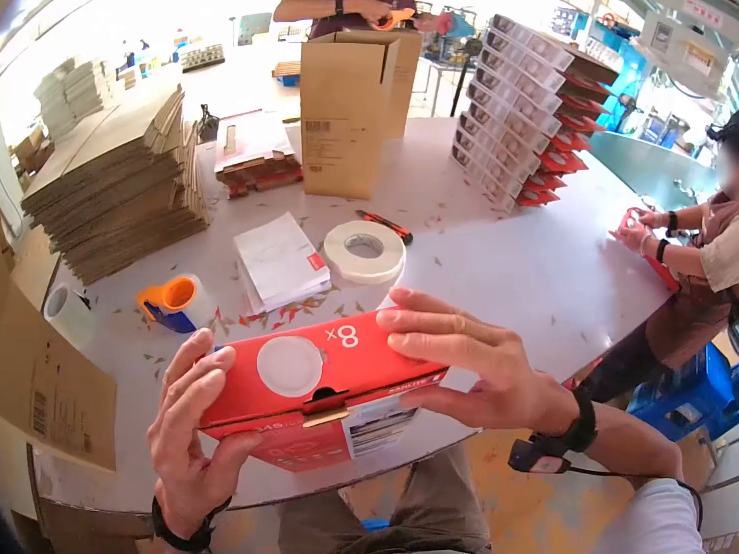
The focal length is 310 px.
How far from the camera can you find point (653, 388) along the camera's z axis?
1027 millimetres

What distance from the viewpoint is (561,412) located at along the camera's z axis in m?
0.21

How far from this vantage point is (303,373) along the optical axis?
0.19 m

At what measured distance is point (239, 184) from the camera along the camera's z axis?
2.591ft

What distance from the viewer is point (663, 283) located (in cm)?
68.3

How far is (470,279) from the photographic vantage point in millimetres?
672

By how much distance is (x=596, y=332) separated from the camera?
58.7cm

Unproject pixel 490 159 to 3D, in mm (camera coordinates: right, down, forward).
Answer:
(362, -363, 849)

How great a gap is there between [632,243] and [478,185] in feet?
1.82

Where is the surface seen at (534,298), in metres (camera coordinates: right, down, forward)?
(0.376, 0.051, 0.640)

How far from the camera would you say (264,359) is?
0.660ft

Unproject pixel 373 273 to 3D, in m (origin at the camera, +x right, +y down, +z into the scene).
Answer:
(0.009, -0.008, 0.660)

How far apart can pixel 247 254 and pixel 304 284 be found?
15.0cm

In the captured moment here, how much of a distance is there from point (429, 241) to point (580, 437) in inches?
23.25

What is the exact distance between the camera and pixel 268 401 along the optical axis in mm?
181

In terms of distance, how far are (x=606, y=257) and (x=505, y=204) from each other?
379 millimetres

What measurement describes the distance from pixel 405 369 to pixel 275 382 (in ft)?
0.28
